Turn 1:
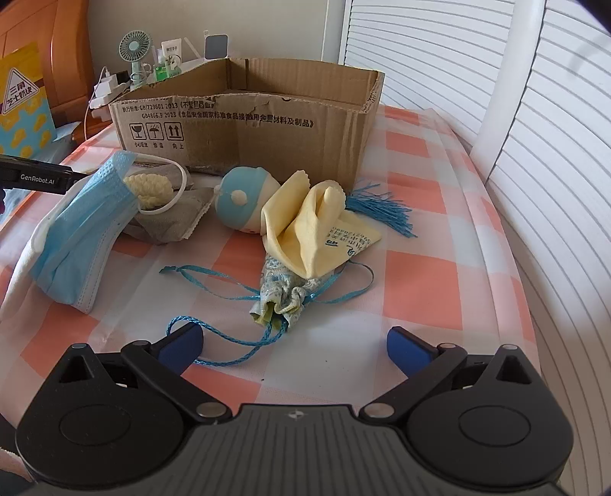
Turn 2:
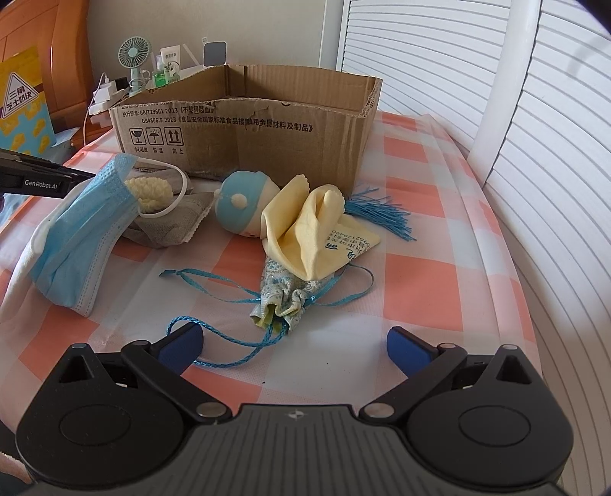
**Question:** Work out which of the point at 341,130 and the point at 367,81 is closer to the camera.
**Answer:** point at 341,130

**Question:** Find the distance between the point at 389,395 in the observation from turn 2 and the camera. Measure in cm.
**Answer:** 6.2

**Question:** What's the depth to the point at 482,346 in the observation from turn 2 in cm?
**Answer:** 14.7

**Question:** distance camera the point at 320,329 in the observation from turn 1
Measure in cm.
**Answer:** 15.6

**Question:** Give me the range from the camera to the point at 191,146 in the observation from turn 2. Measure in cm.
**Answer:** 23.1

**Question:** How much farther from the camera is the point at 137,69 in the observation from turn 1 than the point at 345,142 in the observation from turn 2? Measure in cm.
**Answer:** 40.5

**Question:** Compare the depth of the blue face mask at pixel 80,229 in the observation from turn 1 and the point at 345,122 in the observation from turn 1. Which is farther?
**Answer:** point at 345,122 in the observation from turn 1

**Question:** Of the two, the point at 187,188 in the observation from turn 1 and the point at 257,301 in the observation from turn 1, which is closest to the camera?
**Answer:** point at 257,301 in the observation from turn 1

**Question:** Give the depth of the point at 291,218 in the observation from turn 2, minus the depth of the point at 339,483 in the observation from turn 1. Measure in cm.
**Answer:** 13.3

